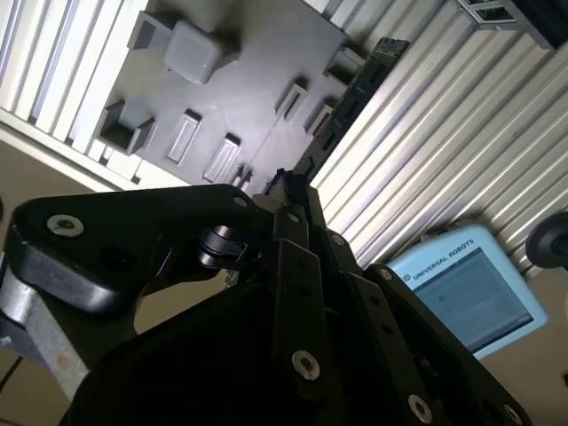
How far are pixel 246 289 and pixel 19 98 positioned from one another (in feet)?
1.321

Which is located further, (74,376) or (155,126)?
(155,126)

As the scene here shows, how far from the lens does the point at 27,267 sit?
0.215 ft

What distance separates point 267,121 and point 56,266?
0.318 m

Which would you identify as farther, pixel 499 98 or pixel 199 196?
pixel 499 98

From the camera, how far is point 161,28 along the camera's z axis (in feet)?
0.952

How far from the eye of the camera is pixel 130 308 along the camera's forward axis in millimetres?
69

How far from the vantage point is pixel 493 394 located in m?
0.078

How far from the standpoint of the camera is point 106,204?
0.266 ft

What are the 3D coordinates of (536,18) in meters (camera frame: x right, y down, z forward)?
(0.149, -0.114, 0.204)

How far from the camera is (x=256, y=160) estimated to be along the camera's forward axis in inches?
15.08

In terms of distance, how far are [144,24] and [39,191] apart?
24.8 cm

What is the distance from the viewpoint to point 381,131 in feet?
1.228

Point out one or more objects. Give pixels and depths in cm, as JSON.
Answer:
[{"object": "ram", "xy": [343, 111], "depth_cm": 15.5}]

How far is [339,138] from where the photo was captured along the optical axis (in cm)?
15.3

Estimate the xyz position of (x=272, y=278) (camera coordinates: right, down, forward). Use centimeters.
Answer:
(-0.2, 1.6, 8.5)

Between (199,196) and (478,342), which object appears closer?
(199,196)
